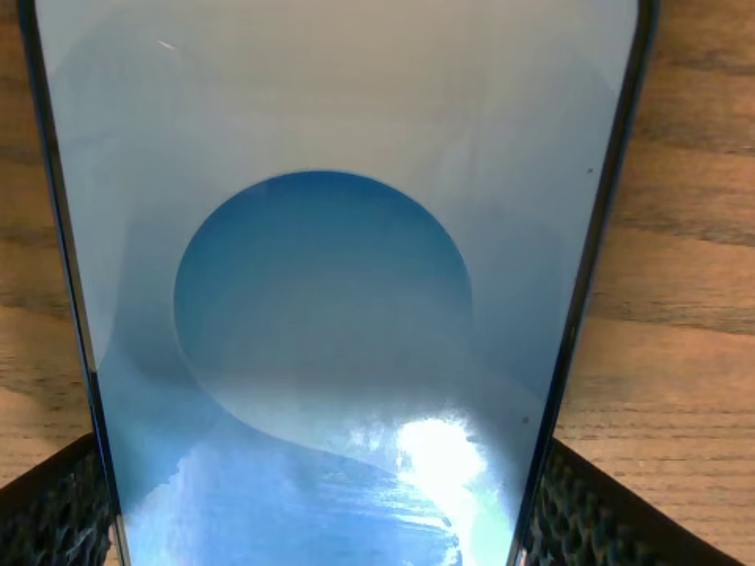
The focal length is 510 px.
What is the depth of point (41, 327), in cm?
8.6
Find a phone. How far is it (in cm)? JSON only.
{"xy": [332, 162], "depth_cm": 6.6}
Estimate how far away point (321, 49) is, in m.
0.061
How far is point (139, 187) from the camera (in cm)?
6.7
